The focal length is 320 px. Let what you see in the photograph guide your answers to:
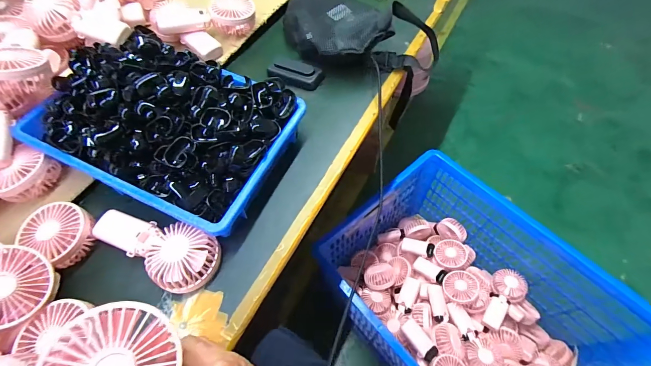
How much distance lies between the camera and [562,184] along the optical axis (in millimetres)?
1386

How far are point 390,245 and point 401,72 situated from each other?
62.8 cm

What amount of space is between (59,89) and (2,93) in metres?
0.066

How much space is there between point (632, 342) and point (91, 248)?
115.8cm

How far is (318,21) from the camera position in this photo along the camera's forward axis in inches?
22.82

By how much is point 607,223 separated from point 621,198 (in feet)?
0.502

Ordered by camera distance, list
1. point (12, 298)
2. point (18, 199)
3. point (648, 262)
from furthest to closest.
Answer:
point (648, 262)
point (18, 199)
point (12, 298)

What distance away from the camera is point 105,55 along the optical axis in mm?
474

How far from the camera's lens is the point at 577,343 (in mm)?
904

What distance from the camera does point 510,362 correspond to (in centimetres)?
79.0

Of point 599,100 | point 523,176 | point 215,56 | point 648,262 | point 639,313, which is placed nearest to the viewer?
point 215,56

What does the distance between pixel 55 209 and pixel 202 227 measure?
0.216 meters

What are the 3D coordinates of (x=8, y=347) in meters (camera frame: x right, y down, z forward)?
(-0.350, 0.182, 0.340)

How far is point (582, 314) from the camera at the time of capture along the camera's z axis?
853 mm

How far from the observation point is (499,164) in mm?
1536

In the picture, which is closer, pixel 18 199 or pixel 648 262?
pixel 18 199

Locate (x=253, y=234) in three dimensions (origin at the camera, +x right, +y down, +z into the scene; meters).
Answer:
(-0.107, 0.076, 0.465)

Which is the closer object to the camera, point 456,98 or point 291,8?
point 291,8

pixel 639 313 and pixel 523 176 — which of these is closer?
pixel 639 313

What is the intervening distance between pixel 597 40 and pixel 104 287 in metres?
2.650

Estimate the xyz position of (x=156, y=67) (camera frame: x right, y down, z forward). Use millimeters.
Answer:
(-254, -174, 466)

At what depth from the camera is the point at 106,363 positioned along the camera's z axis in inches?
8.29

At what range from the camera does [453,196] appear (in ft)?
3.160
